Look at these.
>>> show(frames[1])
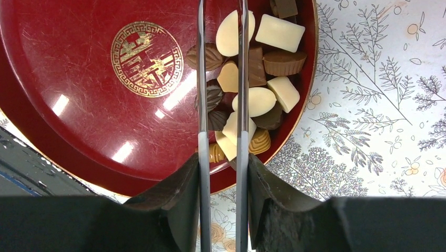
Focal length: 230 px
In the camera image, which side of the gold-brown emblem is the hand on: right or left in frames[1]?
right
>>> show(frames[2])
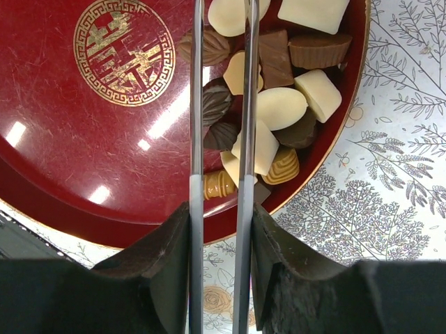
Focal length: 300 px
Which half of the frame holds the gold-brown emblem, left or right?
left
